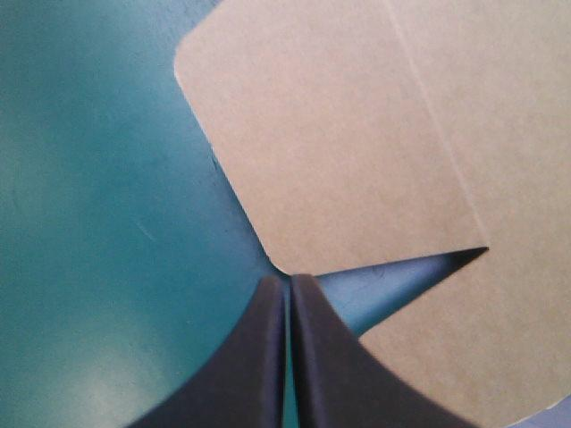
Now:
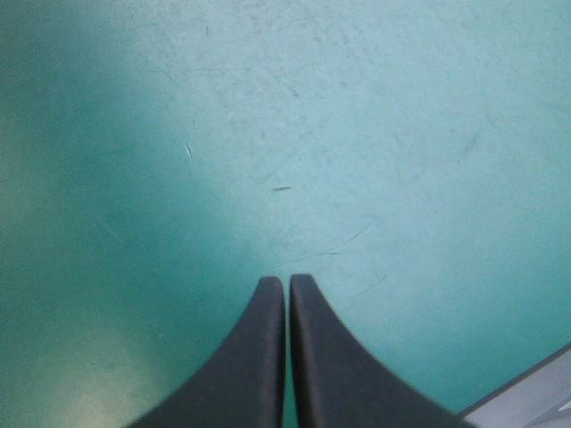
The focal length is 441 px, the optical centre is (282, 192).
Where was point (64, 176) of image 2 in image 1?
[104, 184]
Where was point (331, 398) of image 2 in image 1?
on the gripper
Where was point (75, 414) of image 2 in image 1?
[117, 389]
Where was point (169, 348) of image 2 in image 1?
[196, 333]
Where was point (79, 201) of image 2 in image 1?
[118, 206]
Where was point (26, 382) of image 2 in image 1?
[74, 362]
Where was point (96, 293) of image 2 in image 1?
[133, 286]
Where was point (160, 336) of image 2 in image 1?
[188, 323]
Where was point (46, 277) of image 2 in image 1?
[91, 272]
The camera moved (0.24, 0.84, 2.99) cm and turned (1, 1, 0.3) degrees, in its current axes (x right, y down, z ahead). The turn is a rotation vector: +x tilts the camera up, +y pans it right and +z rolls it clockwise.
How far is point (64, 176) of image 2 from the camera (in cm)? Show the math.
Match in image 1: (104, 184)
Lens distortion: small
Corrected for the turn = (104, 184) rotated by (-1, -1, -0.3) degrees = (95, 193)
Shift in x = 95 - 64 = 31 px
Pixels from centre = 95 - 282 = -187 px
Depth = (focal length · move right - pixels from centre · move ahead) / shift = (441 · 0.24 - (-187) · 2.99) / 31 = (105.84 - (-559.13)) / 31 = 664.97 / 31 = 21.5 cm
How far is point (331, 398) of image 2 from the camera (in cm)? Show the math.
Match in image 1: it moves with the camera, so can't triangulate
Estimated depth ≈ 6.5 cm
